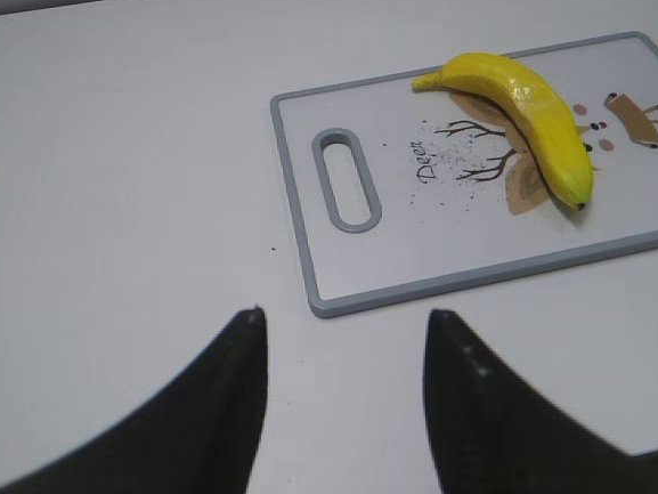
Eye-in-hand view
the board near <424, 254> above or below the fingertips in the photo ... above
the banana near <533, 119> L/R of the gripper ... right
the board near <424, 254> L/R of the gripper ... right
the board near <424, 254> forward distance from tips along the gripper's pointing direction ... 25.7 centimeters
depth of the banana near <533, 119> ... 43.9 centimeters
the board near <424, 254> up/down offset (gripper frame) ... down: 10.0 centimeters
